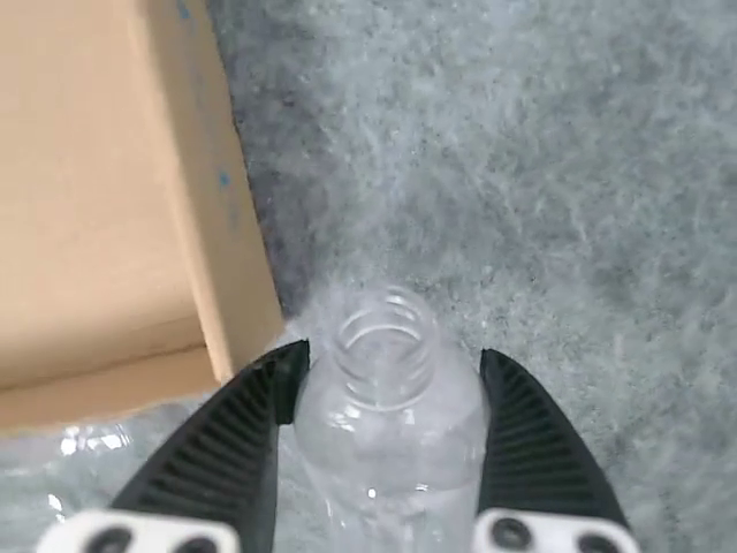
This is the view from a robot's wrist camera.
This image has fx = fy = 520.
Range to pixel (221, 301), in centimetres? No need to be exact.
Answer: 12 centimetres.
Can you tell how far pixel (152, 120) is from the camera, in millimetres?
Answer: 110 millimetres.
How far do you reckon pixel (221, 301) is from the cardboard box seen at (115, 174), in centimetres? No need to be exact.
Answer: 9 centimetres.
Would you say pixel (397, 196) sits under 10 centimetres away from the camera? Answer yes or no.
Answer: No.
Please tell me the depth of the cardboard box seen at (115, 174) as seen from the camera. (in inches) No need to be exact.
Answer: 7 inches.
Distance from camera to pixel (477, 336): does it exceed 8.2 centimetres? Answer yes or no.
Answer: Yes.
